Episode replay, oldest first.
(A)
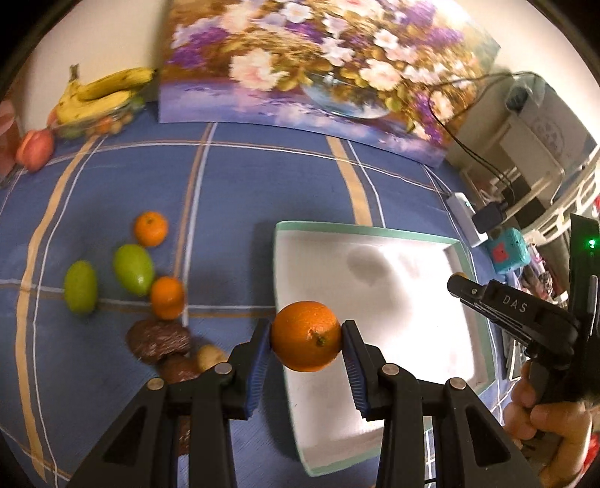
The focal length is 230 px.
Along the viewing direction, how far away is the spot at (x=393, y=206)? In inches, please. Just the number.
12.6
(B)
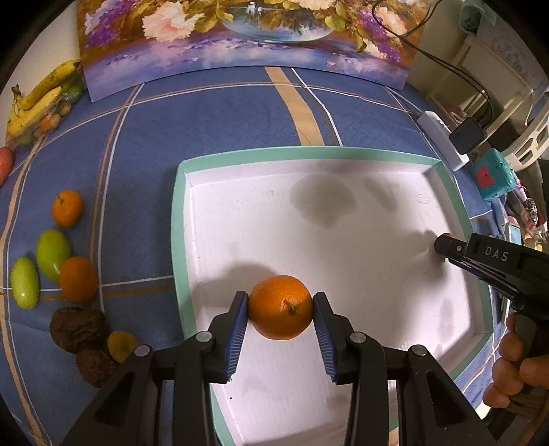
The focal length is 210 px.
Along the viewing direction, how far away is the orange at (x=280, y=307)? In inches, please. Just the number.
4.2
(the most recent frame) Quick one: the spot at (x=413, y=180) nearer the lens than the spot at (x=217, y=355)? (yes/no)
no
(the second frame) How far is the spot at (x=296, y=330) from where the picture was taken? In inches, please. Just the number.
4.3
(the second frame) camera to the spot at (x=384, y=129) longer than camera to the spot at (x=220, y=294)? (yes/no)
yes
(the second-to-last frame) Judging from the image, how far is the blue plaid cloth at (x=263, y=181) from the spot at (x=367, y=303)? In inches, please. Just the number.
7.4
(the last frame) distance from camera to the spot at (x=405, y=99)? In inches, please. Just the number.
11.1
